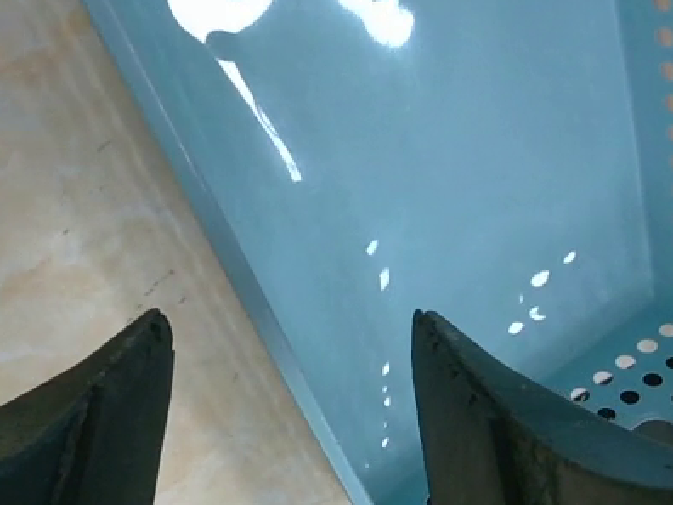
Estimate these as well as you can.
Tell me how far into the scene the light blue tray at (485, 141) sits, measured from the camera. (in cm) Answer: 27.5
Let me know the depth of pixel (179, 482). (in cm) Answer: 26.6
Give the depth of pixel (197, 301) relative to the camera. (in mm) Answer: 241
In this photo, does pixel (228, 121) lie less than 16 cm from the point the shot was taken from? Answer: nope
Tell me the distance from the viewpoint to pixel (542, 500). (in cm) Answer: 7.1
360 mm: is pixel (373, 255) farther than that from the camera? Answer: nope
